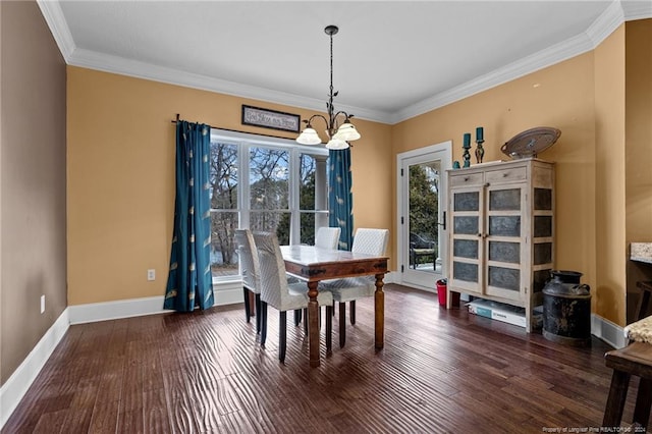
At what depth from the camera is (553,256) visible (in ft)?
11.5

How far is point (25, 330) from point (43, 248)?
70 centimetres

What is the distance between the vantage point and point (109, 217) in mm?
3697

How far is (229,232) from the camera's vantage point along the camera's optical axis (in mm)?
4500

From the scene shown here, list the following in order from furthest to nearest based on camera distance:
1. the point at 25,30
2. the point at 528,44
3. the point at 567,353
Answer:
the point at 528,44 > the point at 567,353 > the point at 25,30

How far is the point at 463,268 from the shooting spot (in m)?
3.96

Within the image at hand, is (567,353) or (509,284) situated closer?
(567,353)

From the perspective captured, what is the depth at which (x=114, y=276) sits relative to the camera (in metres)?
3.72

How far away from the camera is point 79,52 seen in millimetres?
3498

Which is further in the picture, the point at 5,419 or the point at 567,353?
the point at 567,353

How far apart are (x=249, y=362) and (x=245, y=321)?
106 centimetres

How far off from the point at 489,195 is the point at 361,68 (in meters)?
2.04

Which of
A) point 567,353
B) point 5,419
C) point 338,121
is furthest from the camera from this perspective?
point 338,121

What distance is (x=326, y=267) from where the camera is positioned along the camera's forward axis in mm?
2590

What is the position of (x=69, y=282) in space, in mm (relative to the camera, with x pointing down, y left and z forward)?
(678, 2645, 3506)

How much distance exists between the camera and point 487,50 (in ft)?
11.6

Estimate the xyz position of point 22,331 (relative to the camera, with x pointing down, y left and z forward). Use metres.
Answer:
(0.75, 1.98, 2.21)

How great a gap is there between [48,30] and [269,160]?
8.44 feet

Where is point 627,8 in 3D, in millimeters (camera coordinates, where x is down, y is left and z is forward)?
(-1668, -2410, 2719)

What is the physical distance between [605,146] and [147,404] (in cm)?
412

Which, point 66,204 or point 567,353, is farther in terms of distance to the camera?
point 66,204

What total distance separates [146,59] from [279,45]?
1.55m

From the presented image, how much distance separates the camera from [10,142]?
205cm
